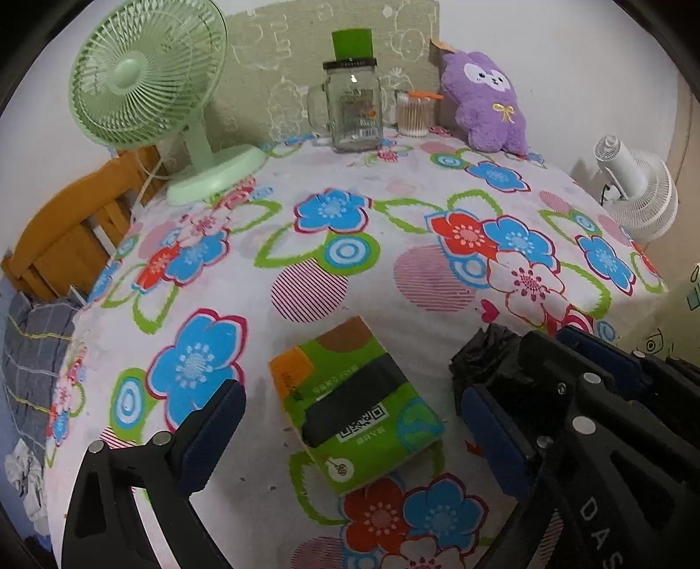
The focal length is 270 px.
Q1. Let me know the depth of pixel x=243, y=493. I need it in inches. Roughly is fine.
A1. 4

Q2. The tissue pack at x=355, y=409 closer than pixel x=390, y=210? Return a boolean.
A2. true

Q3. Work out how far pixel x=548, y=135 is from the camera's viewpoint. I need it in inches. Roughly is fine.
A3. 17

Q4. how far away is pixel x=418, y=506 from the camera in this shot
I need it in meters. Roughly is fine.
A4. 0.10

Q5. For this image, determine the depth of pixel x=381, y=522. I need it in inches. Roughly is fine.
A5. 4

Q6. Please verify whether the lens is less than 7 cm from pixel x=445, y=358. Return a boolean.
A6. false

